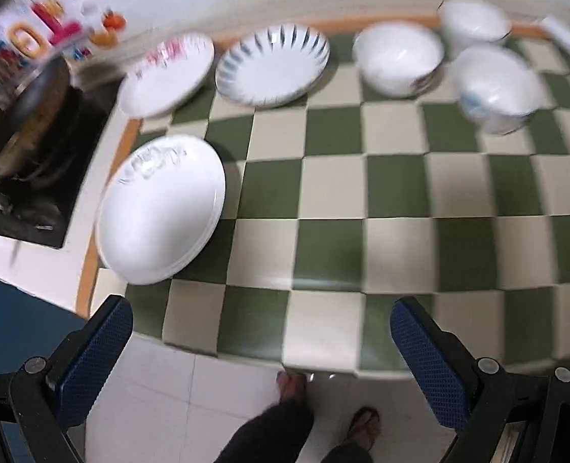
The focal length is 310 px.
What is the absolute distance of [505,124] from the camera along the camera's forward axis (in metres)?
0.28

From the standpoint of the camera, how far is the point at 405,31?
334 millimetres

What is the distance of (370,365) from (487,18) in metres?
0.48

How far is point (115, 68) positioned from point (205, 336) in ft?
2.13

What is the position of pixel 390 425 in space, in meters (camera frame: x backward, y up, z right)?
(-0.849, -0.637, 0.354)

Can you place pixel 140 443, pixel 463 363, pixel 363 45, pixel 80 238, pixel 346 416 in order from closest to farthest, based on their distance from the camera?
pixel 463 363
pixel 363 45
pixel 80 238
pixel 346 416
pixel 140 443

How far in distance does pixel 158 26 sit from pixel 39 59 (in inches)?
15.59

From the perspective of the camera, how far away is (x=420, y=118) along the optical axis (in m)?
0.35

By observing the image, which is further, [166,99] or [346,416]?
[346,416]

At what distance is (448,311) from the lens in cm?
27.1

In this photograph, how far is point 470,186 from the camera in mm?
304

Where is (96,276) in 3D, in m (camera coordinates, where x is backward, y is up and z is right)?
(-0.396, -0.070, -0.272)

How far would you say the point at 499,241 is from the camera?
0.28 metres

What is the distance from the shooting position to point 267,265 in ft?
1.11

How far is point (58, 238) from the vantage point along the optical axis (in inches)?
17.59

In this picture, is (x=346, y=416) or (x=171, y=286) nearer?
(x=171, y=286)

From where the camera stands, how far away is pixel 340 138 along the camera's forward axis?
0.37 metres

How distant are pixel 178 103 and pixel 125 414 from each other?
51.00 inches

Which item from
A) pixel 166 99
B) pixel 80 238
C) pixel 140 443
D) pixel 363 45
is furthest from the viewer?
pixel 140 443

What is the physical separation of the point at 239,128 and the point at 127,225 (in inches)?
8.18

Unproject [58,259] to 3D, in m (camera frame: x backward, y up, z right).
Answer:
(-0.433, -0.055, -0.382)

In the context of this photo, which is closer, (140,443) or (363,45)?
(363,45)

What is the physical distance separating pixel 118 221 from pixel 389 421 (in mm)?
976
